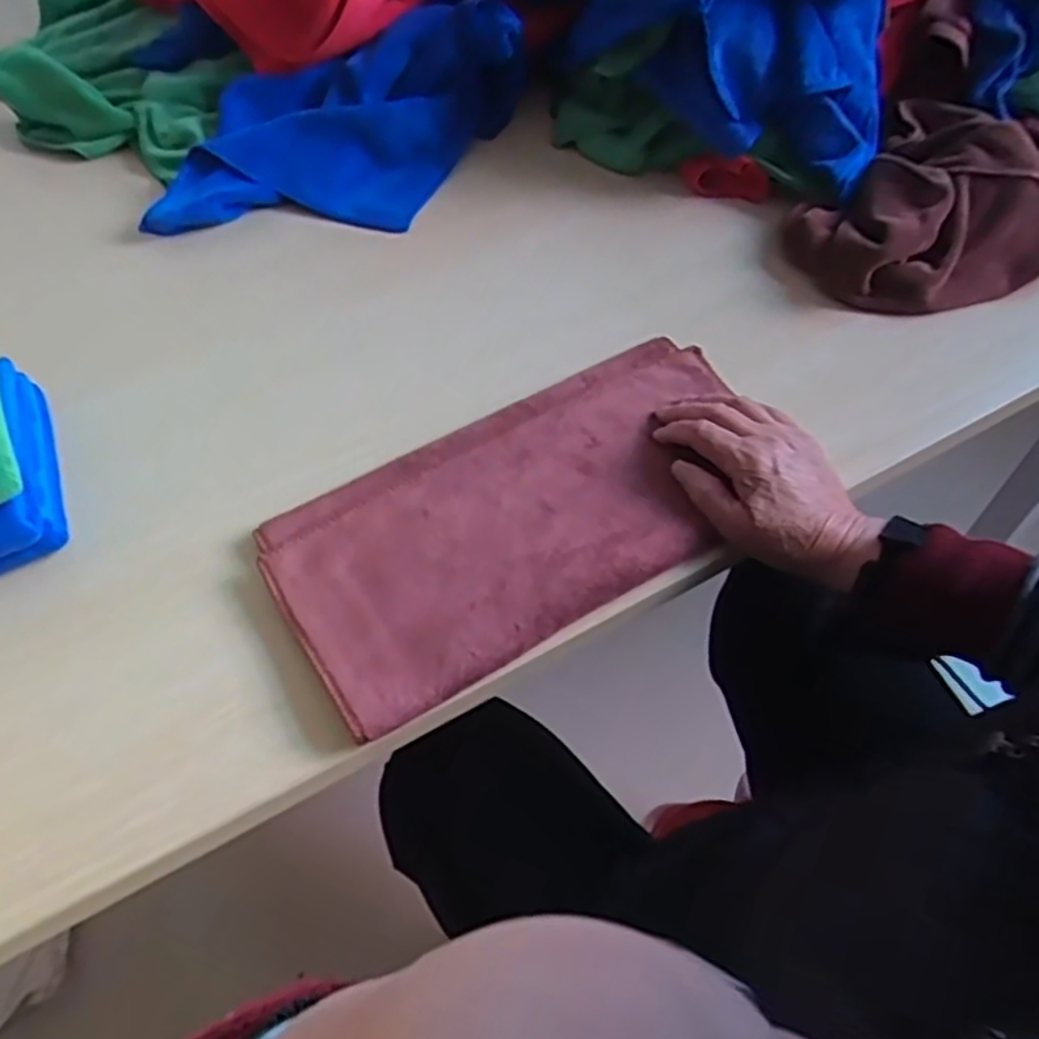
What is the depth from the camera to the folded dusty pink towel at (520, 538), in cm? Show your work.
Edge pixels: (284, 608), (726, 387)
Real size across the view ~ 32.4 cm
Apparent size = sqrt((726 - 284)**2 + (608 - 387)**2) = 494 px
Focal length ~ 800 px
Distance = focal length * real size / apparent size = 800 * 32.4 / 494 = 52.5 cm
